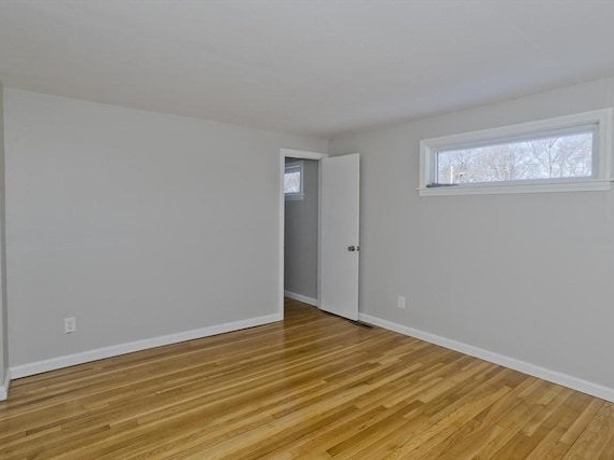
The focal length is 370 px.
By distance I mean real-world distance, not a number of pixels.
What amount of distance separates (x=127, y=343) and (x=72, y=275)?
82 cm

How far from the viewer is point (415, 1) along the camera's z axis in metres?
1.72

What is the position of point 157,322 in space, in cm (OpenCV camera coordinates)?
(-150, 93, 374)

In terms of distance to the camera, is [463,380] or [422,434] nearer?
[422,434]

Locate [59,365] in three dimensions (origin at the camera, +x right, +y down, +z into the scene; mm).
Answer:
(-2108, 1160, 3197)

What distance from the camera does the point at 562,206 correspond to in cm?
291

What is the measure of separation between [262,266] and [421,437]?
8.81 feet

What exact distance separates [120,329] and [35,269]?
2.91 feet

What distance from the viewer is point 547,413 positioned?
2528mm

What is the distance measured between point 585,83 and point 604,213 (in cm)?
98

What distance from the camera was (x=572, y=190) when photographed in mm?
2843

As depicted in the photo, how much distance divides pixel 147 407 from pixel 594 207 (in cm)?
352

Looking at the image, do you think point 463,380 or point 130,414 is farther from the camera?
point 463,380

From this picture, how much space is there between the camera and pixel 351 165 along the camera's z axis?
179 inches

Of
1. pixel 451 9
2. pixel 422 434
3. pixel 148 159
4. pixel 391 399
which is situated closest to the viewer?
pixel 451 9

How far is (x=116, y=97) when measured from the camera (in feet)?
10.5

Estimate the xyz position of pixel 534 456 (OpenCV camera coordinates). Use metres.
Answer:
(1.28, 1.27, 2.09)

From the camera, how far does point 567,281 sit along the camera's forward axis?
292 centimetres

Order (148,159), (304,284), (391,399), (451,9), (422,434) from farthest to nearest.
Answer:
(304,284), (148,159), (391,399), (422,434), (451,9)

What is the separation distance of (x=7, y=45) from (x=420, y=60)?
251 centimetres

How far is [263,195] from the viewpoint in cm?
446

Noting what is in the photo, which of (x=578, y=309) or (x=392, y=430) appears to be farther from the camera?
(x=578, y=309)

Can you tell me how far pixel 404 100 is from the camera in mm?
3241
